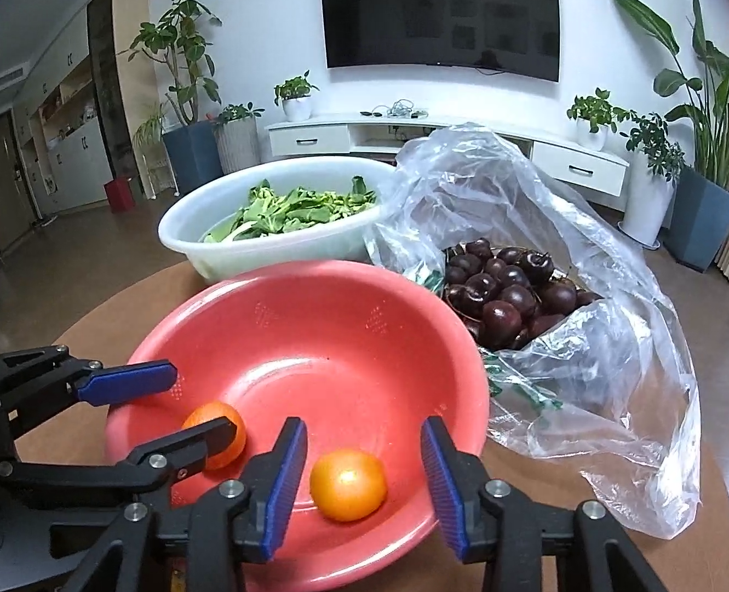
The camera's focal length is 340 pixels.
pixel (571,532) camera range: 5 centimetres
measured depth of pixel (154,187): 239 centimetres
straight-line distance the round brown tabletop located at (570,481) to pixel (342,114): 218 centimetres
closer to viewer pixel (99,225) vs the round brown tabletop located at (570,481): the round brown tabletop located at (570,481)
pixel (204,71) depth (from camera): 182 centimetres
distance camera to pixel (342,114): 190 centimetres
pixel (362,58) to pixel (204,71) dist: 114 centimetres
